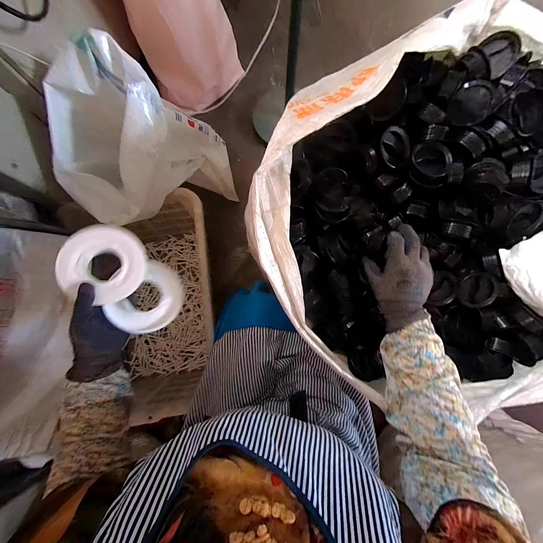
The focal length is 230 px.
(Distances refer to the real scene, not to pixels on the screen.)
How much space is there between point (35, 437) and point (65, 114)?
0.77 metres

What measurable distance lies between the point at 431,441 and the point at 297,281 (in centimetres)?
27.3

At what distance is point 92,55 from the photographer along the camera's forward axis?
19.05 inches

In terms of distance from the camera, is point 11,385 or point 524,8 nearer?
point 524,8

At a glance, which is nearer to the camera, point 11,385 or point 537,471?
point 537,471

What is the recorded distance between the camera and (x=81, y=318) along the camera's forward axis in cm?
36.8

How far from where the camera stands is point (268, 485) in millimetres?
232

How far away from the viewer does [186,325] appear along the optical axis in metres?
0.87

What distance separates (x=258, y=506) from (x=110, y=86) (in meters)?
0.81

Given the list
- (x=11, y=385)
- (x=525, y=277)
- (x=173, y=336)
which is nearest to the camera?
(x=525, y=277)

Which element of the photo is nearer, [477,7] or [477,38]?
[477,7]

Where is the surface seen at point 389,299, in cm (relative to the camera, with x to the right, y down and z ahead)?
(18.8, 4.5, 36.3)

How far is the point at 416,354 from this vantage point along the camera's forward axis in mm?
330

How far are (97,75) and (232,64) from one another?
685 millimetres

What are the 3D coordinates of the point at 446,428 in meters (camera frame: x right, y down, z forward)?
(0.223, 0.200, 0.291)

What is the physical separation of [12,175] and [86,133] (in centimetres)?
20.0

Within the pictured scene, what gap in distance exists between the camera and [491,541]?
0.653ft

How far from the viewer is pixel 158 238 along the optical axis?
903 mm

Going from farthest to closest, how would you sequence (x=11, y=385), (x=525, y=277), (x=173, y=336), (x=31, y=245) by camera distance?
(x=173, y=336), (x=31, y=245), (x=11, y=385), (x=525, y=277)

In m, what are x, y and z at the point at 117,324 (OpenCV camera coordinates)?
(-0.274, 0.094, 0.407)

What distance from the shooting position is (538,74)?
40.0 centimetres

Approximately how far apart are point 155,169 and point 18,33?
0.35 metres

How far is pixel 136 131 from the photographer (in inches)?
19.78
